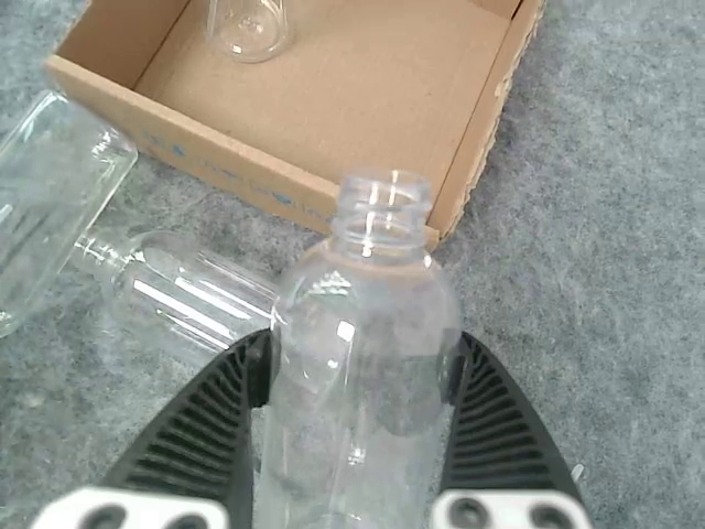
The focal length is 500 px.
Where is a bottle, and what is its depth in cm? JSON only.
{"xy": [366, 320], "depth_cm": 12.8}
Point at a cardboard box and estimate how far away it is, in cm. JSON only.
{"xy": [388, 83], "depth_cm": 25.7}
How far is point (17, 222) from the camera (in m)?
0.218
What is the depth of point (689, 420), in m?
0.237
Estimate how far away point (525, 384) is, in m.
0.233
